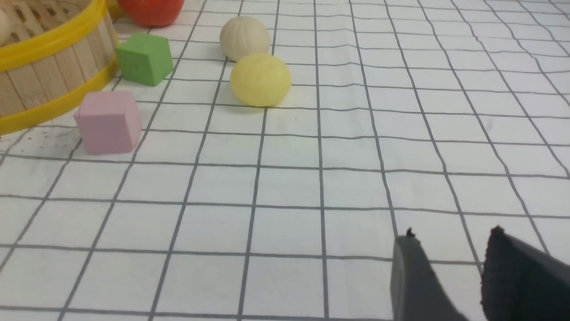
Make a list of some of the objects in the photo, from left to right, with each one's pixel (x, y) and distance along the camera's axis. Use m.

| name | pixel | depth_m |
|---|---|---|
| yellow wooden basket | [58, 52] | 0.327 |
| pink cube | [108, 122] | 0.297 |
| green cube | [144, 59] | 0.369 |
| beige ball | [241, 36] | 0.404 |
| yellow ball | [262, 80] | 0.348 |

